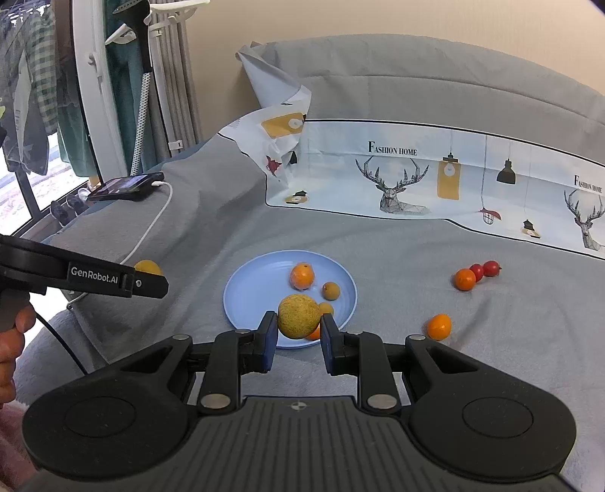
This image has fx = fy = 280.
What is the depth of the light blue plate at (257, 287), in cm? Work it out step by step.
True size: about 19.6 cm
Edge pixels: (224, 290), (356, 289)
Size in the image = sqrt((356 - 224)^2 + (290 - 289)^2) = 132 px
Depth = focal length * true size / size in the image = 280 * 19.6 / 132 = 41.6 cm
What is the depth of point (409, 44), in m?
0.53
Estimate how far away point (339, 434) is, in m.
0.05
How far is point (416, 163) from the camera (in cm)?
65.0
